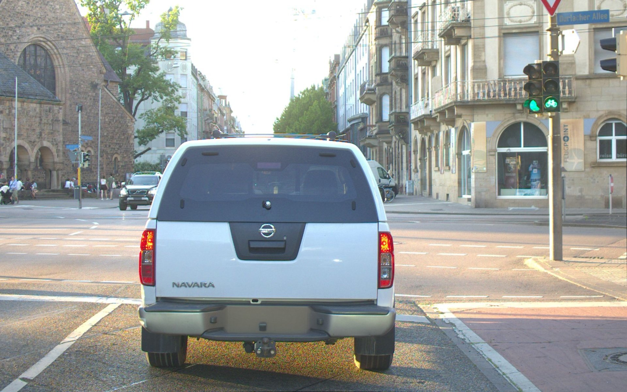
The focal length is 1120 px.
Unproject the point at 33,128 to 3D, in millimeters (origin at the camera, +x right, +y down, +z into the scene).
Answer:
(-18634, -4208, 74989)

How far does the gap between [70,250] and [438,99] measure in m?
40.1

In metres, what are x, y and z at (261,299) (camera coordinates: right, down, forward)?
(-0.33, 0.70, 7.35)

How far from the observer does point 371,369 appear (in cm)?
810

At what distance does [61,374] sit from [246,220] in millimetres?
2099

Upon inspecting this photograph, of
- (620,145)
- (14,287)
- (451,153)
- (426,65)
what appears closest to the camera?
(14,287)

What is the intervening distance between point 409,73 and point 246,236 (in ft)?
218

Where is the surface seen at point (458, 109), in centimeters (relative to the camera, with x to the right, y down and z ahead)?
(682, -380, 5205)

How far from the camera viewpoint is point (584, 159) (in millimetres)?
47696

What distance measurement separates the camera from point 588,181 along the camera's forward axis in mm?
47646

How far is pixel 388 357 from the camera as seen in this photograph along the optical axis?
785cm

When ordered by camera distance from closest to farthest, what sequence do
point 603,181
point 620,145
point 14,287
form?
point 14,287
point 603,181
point 620,145

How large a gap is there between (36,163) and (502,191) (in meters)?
38.2

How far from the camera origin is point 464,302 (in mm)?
12993

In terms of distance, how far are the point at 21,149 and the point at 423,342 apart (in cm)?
6678

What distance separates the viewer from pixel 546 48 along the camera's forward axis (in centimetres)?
4853

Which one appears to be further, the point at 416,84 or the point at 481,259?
the point at 416,84

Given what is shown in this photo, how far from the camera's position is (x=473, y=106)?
162 feet

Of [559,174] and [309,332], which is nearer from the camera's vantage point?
[309,332]

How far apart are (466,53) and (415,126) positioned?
19089 mm

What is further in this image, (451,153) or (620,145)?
(451,153)

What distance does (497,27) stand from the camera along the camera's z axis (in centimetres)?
4917

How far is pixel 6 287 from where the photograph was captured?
14537mm
